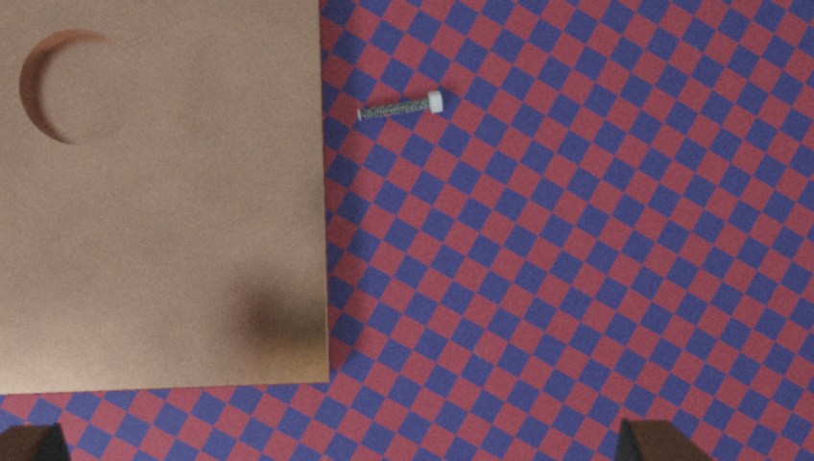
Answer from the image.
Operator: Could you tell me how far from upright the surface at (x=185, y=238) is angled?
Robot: 90°
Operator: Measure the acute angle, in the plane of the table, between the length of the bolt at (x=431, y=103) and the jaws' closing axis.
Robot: 10°
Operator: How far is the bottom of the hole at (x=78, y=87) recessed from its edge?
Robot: 8 mm
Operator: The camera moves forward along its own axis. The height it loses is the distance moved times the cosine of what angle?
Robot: 4°
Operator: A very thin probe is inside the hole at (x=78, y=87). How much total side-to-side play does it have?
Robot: 38 mm
